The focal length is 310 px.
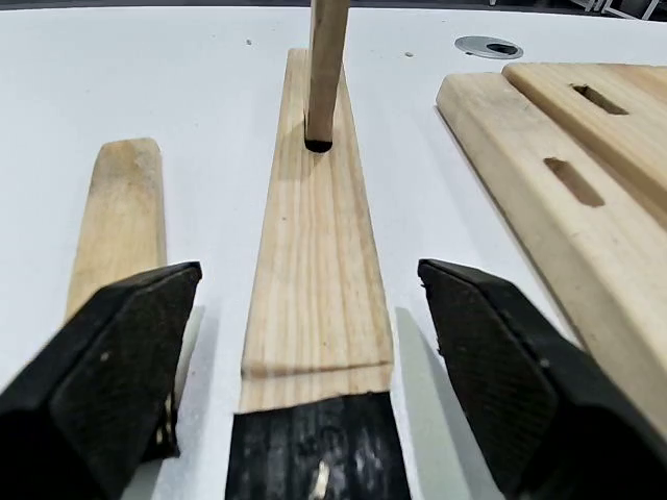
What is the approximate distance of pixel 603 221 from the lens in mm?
114

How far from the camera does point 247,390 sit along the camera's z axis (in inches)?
3.38

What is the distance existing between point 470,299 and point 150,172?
0.442ft

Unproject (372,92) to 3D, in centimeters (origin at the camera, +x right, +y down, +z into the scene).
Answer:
(3.2, -11.9, 22.4)

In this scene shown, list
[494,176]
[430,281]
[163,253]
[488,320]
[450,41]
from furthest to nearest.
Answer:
[450,41], [494,176], [163,253], [430,281], [488,320]

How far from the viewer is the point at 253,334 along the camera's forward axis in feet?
0.30

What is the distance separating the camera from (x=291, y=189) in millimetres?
136

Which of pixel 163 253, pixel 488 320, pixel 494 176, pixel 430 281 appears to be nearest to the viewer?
pixel 488 320

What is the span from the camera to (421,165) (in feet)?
0.55

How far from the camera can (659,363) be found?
80 mm

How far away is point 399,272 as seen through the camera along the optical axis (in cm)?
12.2

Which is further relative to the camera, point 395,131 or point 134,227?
point 395,131

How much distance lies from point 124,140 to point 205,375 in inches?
4.92

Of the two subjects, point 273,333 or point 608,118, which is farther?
point 608,118

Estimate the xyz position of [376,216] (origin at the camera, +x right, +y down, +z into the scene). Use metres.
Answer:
(0.022, -0.019, 0.140)

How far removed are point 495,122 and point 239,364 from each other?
16.6 centimetres

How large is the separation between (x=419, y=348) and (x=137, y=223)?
109 mm

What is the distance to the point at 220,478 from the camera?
0.08 meters

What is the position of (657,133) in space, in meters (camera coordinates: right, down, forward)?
(0.158, -0.060, 0.148)

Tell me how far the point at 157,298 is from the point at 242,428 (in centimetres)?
3.9

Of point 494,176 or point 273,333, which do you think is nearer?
point 273,333

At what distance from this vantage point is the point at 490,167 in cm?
15.6
